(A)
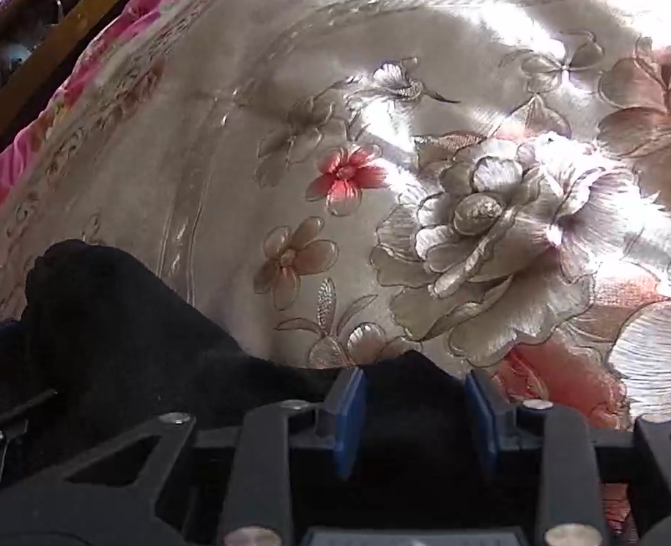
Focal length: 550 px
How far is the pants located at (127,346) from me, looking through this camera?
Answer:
8.2 inches
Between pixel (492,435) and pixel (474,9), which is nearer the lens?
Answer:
pixel (492,435)
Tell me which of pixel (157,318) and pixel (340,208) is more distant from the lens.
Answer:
pixel (340,208)
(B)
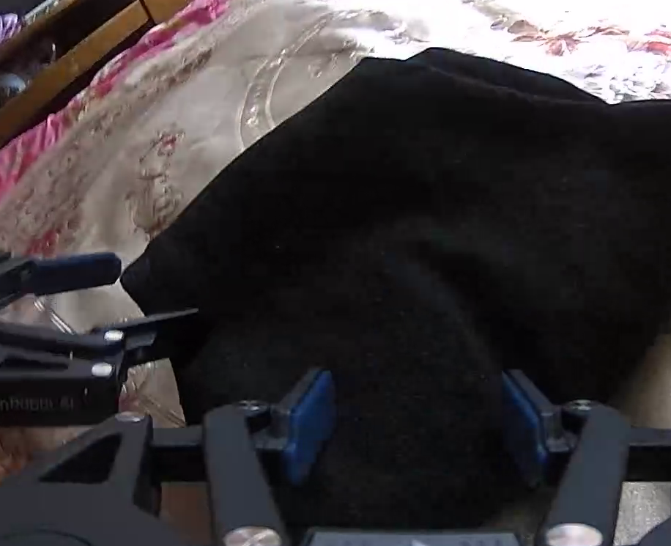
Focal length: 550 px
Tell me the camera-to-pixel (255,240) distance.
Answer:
9.6 inches
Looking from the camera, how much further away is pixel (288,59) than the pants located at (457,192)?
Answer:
11.9 inches
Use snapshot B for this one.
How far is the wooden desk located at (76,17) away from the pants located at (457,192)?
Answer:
58.9 inches
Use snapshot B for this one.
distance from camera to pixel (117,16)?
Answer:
51.3 inches
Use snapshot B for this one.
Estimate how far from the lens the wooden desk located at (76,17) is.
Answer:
51.2 inches
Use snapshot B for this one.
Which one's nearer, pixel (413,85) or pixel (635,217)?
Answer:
pixel (635,217)
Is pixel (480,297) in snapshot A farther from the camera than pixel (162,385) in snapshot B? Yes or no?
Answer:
no
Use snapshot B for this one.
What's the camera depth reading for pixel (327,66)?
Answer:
19.0 inches
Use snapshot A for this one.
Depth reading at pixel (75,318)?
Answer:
9.3 inches
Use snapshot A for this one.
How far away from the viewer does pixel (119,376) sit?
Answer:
8.0 inches
